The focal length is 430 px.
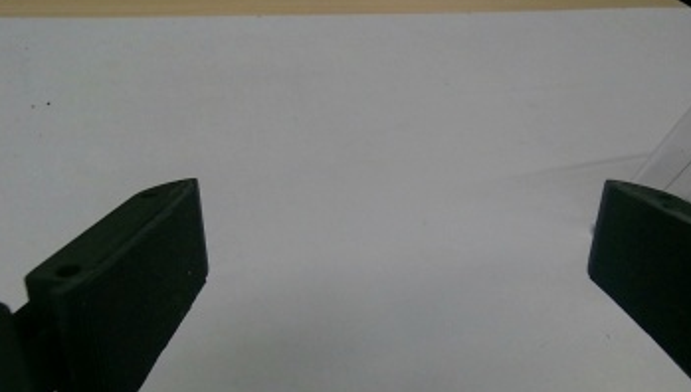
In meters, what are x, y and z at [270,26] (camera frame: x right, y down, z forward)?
(-0.059, -0.135, 0.345)

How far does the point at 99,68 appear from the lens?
11.17 inches

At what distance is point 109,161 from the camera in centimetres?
23.1

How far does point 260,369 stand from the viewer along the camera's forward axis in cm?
16.8

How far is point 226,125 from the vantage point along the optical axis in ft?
0.85

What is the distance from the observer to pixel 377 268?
0.673 feet

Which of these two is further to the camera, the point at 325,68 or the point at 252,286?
the point at 325,68

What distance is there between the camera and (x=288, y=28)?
13.65 inches

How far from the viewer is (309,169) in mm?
244

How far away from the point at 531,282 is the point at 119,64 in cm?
28.5

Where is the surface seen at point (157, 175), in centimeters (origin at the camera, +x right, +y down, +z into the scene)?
(-9.7, -1.1, 22.8)

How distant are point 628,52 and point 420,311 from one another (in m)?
0.37

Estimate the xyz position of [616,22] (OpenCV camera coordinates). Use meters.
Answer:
(0.288, -0.184, 0.436)

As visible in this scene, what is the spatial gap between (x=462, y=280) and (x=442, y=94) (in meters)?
0.16

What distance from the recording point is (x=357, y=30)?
35.7 cm

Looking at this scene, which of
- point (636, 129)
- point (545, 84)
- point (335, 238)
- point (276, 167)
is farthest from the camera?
point (545, 84)

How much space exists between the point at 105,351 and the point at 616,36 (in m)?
0.50

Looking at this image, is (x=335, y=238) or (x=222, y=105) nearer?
(x=335, y=238)

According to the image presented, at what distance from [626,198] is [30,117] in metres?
0.29

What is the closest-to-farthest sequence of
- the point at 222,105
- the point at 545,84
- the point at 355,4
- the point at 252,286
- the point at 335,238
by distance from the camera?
1. the point at 252,286
2. the point at 335,238
3. the point at 222,105
4. the point at 545,84
5. the point at 355,4

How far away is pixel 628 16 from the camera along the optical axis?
45.5 centimetres

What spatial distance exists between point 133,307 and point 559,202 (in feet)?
0.79

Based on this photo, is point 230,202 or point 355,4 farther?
point 355,4
